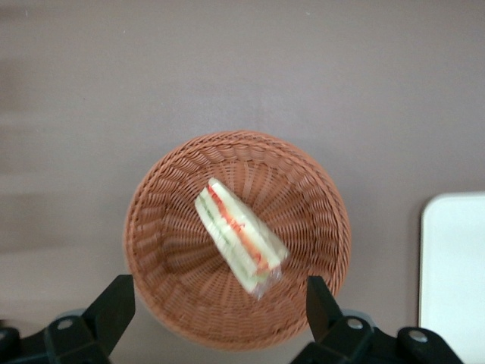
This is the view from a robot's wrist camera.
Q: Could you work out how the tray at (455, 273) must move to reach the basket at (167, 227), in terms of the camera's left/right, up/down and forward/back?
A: 0.424 m left, 0.070 m up and 0.013 m back
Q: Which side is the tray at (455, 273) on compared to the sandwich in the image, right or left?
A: right
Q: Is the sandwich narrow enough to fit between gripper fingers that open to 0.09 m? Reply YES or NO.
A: YES
